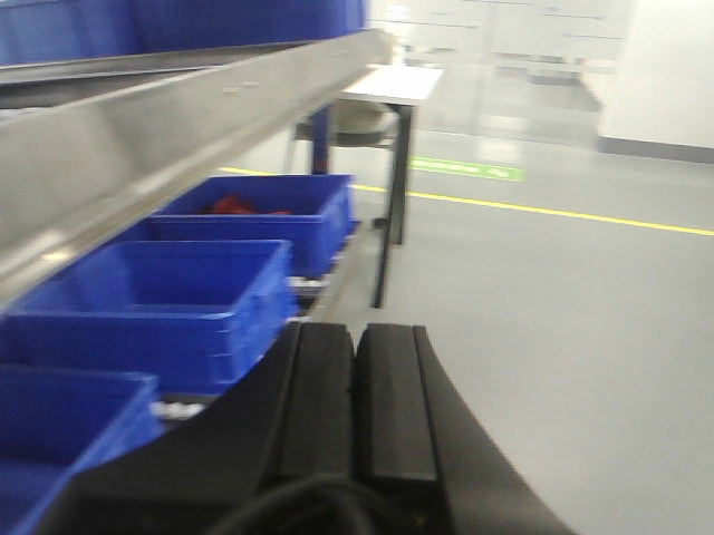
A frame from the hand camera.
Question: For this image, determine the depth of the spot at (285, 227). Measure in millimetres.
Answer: 1402

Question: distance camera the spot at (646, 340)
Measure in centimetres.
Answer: 179.1

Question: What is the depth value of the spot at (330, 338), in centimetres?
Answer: 11.2

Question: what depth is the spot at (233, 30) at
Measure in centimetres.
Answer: 121.4

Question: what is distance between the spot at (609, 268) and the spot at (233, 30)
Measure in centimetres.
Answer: 178.0

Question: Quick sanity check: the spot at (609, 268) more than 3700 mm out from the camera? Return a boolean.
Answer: false

